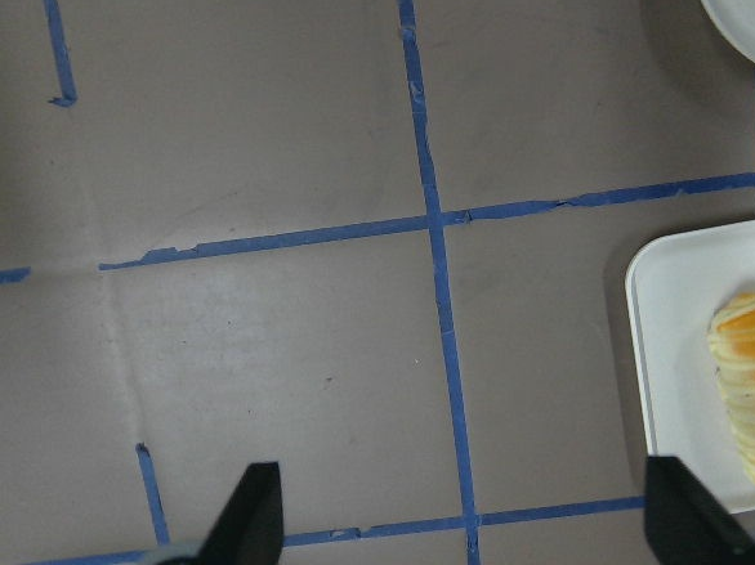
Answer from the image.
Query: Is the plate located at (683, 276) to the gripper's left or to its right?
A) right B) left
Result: A)
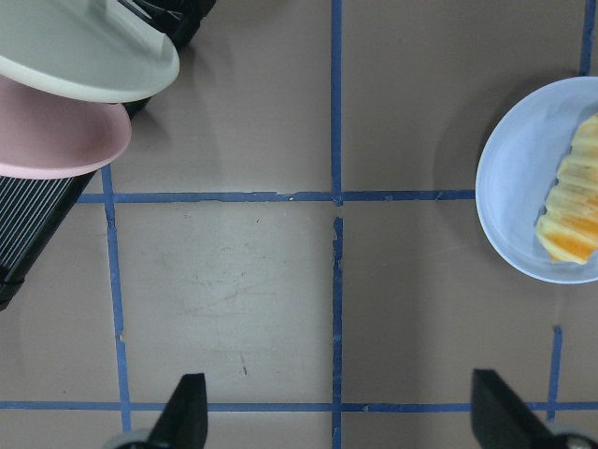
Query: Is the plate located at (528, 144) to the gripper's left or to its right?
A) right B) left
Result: A)
